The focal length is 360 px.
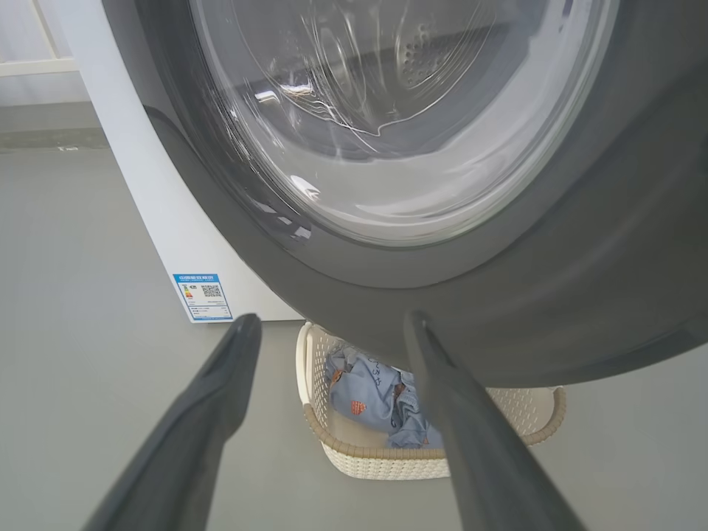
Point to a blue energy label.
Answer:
(204, 296)

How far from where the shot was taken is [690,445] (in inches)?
18.88

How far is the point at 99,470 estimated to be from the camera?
17.15 inches

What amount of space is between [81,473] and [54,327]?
27.2cm

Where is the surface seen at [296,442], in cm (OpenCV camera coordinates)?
(-7.5, 23.0, 47.2)

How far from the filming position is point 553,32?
1.076 feet

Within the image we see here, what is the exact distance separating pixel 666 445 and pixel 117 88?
0.772 meters

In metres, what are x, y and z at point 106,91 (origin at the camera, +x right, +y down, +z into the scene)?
(-0.241, -0.170, 0.335)

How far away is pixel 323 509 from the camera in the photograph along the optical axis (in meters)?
0.419

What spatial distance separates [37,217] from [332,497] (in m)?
0.876

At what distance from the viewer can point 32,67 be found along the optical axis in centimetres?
89.5

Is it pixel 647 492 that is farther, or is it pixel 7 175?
pixel 7 175

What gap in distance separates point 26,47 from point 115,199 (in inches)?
20.17

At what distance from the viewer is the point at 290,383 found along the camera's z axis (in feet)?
1.737

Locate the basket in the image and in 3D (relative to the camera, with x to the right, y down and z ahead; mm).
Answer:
(380, 456), at (24, 177, 340)

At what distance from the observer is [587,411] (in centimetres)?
51.1

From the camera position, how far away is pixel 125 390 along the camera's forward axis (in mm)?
512

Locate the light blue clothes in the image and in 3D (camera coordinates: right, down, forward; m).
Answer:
(365,389), at (0.013, 0.152, 0.448)

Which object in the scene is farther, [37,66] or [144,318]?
[37,66]

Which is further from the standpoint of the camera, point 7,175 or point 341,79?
point 7,175
